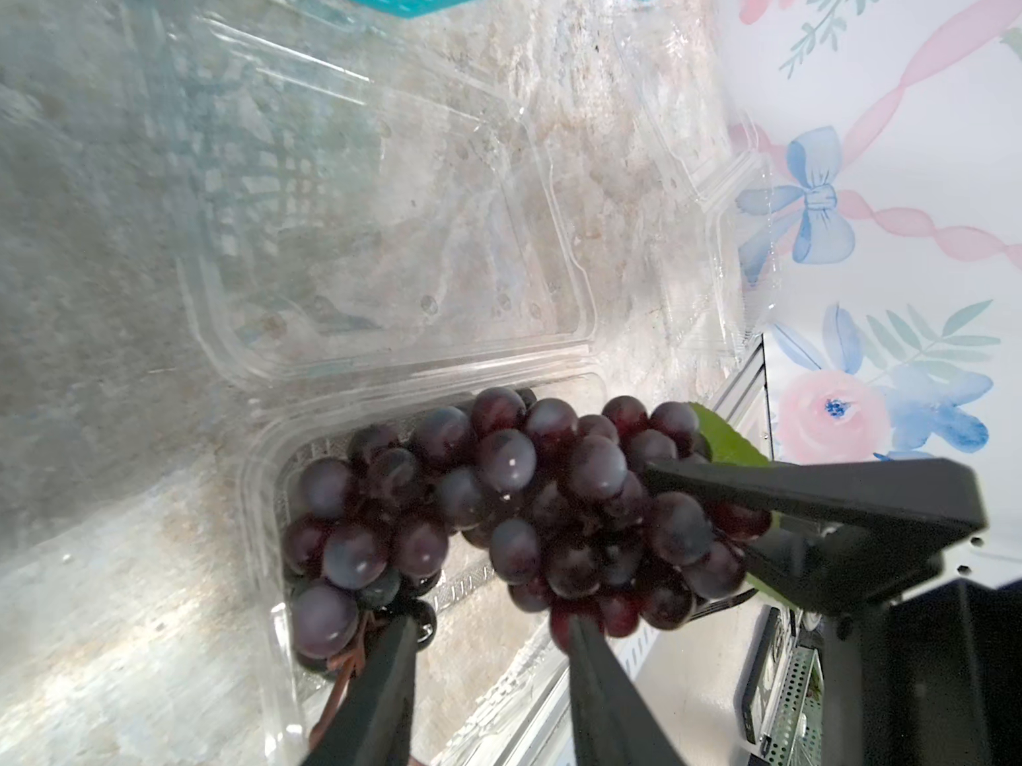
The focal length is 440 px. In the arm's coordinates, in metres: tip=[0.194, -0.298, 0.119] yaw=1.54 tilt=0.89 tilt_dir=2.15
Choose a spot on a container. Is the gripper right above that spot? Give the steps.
Container: pixel (382, 276)
Spot straight below the gripper: (365, 559)
Offset right in the image ≈ 0.036 m
Offset up in the image ≈ 0.093 m
Image right, in the arm's axes = (cos(yaw), sin(yaw)) = (cos(1.54), sin(1.54)) = (0.031, 1.000)
Image up, in the arm's axes = (-sin(yaw), cos(yaw)) = (-1.000, 0.031)
Move = offset right · image right + offset up · image up = 0.036 · (0.031, 1.000) + 0.093 · (-1.000, 0.031) = (-0.092, 0.039) m
Goal = tip + move = (0.194, -0.298) + (-0.092, 0.039) = (0.102, -0.259) m
Length of the move = √((-0.092)² + 0.039²) = 0.100 m
Lined up (within 0.02 m)? 0.100 ≥ 0.02, so no
